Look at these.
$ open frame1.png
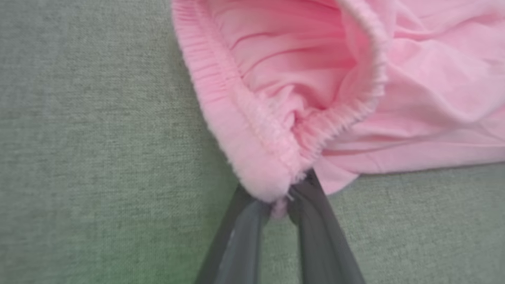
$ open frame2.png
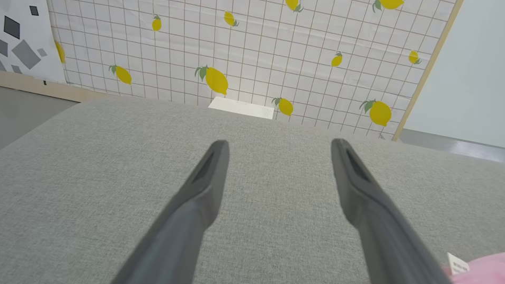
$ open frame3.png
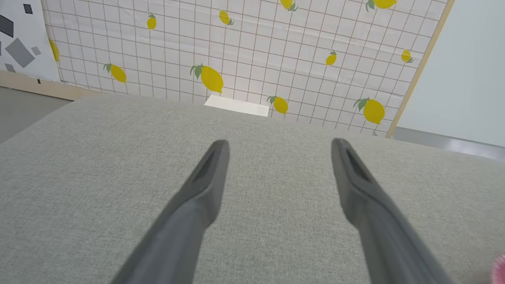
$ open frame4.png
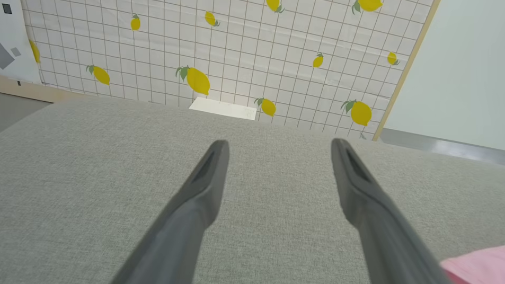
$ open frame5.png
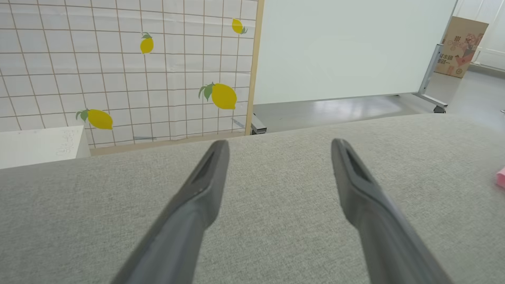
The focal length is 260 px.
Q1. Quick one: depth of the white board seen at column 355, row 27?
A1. I'd say 104.4 cm.

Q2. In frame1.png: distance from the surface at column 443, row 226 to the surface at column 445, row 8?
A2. The distance is about 13.7 cm.

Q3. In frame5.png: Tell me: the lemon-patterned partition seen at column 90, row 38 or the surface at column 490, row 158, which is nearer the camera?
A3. the surface at column 490, row 158

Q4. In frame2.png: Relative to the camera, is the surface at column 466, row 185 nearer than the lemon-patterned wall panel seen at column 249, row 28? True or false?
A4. True

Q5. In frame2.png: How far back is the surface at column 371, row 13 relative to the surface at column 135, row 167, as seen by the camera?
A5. Depth difference is 43.7 cm.

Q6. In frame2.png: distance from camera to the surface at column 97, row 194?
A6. Approximately 24.9 cm.

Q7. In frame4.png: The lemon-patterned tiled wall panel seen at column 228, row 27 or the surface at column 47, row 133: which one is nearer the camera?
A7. Pretty sure it's the surface at column 47, row 133.

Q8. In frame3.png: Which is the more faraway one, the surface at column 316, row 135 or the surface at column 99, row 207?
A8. The farther one is the surface at column 316, row 135.

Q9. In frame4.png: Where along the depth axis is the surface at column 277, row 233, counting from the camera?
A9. Depth: 23.2 cm.

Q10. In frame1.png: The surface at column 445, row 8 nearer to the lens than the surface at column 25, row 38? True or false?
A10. False

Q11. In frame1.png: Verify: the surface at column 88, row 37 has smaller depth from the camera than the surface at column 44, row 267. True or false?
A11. False

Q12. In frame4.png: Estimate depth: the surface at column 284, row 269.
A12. It's roughly 20.6 cm from the lens.

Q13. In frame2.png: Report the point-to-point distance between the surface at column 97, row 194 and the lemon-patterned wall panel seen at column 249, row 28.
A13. Best guess: 69.0 cm.

